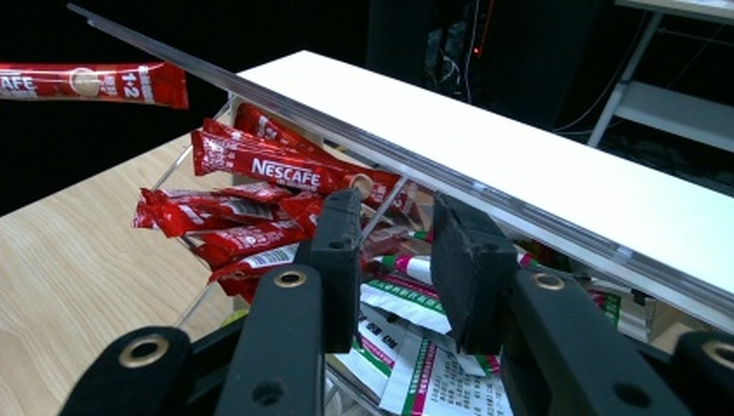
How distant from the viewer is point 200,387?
6.0cm

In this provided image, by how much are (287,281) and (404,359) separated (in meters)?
0.10

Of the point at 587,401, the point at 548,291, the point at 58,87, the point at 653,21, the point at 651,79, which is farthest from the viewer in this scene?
the point at 651,79

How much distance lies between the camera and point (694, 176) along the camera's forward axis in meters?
1.62

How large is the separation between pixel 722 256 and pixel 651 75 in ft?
6.14

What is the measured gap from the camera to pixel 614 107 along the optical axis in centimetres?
149.2

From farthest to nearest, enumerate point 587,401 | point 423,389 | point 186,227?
point 186,227 → point 423,389 → point 587,401

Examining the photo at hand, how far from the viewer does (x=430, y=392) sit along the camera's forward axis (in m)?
0.14

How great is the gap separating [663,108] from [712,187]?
1.456ft

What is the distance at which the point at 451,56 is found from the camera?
1748 mm

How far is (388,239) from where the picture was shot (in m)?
0.20

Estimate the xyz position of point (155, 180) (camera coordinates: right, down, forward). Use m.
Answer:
(-0.312, -0.041, 0.555)

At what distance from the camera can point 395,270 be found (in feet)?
0.58

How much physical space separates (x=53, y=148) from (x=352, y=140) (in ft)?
3.35

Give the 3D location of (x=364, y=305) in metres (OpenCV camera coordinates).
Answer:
(-0.001, 0.046, 0.179)

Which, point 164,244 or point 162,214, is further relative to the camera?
point 164,244

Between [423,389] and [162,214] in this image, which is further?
[162,214]

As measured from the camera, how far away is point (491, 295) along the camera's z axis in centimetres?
7.7

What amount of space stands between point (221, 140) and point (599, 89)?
191.9cm

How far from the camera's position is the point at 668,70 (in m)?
1.52

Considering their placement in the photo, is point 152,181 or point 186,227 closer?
point 186,227

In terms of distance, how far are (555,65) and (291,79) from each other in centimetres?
147.9

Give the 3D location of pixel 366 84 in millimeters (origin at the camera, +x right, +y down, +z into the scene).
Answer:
(-1, -74, 226)
